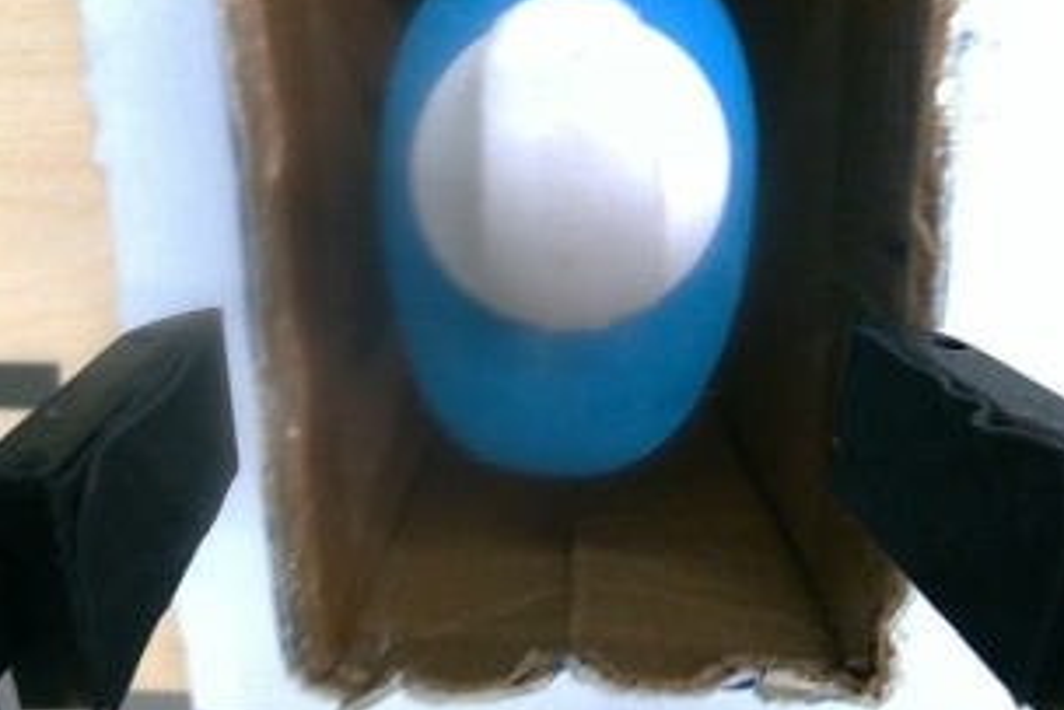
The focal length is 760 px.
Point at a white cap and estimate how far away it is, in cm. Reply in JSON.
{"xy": [572, 131], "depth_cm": 7.3}
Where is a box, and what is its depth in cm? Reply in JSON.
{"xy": [684, 575], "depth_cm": 14.9}
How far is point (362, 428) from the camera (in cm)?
15.6
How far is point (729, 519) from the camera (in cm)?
16.8
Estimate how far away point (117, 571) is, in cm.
7.1
